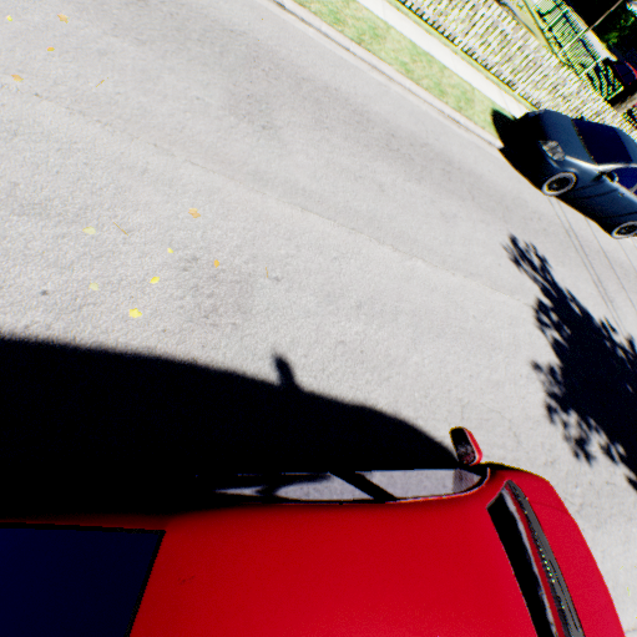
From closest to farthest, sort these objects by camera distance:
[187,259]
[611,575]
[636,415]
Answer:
[187,259]
[611,575]
[636,415]

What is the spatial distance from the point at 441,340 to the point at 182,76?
14.3 ft

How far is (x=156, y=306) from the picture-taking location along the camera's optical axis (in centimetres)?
319

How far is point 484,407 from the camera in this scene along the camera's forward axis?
4.77m

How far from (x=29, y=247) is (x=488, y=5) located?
39.5ft

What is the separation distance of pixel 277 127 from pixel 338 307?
2.53 meters

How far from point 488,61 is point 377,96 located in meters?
6.60

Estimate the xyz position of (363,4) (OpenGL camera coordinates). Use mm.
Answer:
(961, 6787, -8067)

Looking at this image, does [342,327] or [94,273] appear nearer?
[94,273]

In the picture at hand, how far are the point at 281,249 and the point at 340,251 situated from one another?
807 mm

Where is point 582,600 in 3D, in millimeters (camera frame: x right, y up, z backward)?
(1752, -1852, -2773)

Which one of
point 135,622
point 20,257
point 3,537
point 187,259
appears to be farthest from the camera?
point 187,259

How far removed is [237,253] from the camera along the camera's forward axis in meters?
3.80

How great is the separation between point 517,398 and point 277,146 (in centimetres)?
441

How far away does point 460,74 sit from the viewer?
9.46 metres

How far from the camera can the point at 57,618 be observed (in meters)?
1.17

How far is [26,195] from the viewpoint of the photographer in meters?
3.00

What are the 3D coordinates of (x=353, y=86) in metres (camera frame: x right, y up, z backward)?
(0.59, 3.96, -6.47)

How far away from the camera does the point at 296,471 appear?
2098 mm

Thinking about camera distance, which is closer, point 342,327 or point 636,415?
point 342,327

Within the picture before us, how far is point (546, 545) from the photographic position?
2.80 m

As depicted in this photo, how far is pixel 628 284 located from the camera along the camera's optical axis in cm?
945
